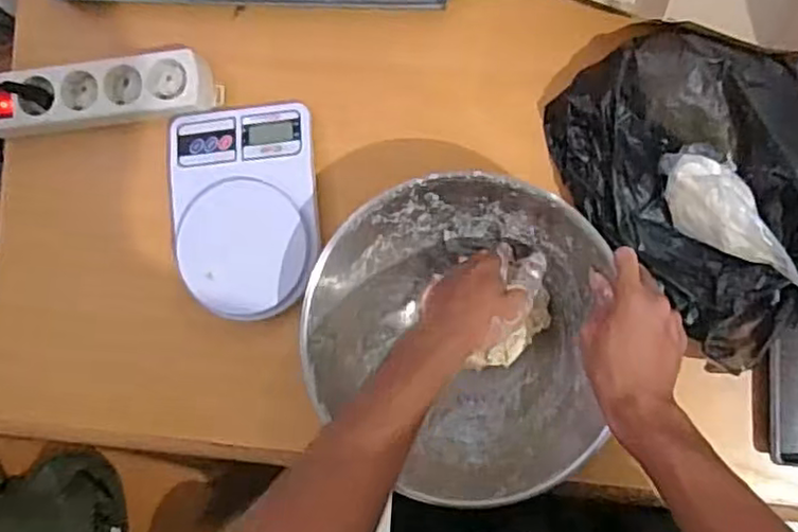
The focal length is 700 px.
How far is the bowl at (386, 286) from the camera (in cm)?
60.1
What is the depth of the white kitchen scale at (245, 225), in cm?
66.2
